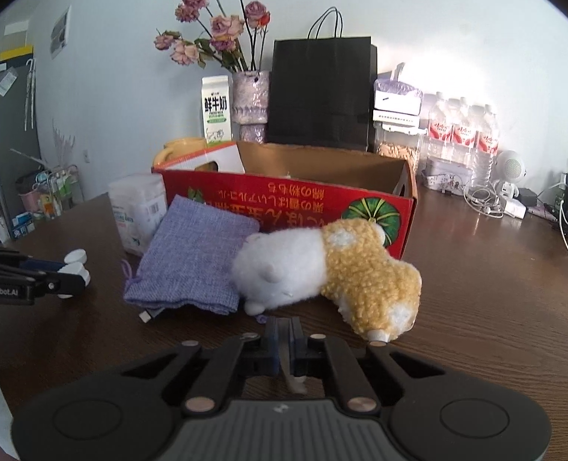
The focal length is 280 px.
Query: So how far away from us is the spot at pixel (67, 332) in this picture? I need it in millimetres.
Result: 167 millimetres
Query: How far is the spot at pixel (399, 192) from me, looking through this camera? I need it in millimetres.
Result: 378 millimetres
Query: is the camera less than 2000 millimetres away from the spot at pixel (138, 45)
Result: yes
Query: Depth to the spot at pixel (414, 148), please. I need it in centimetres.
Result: 53.9 centimetres
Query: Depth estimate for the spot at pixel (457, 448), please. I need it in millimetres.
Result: 32 millimetres
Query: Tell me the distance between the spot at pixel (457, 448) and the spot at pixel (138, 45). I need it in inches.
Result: 54.4 inches
